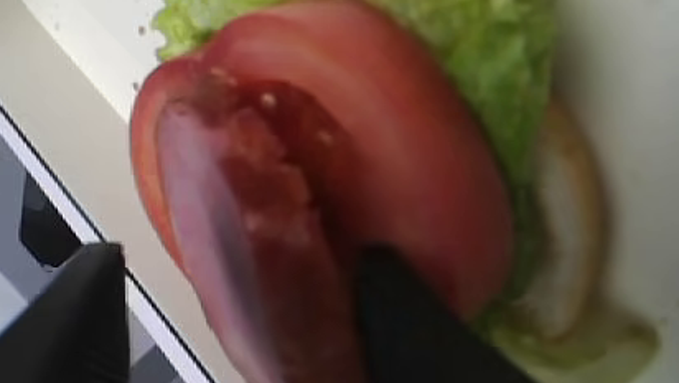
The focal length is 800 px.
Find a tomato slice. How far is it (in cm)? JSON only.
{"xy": [402, 126], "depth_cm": 11.6}
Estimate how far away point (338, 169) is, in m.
0.126
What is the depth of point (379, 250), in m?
0.114
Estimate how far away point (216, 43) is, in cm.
14.3
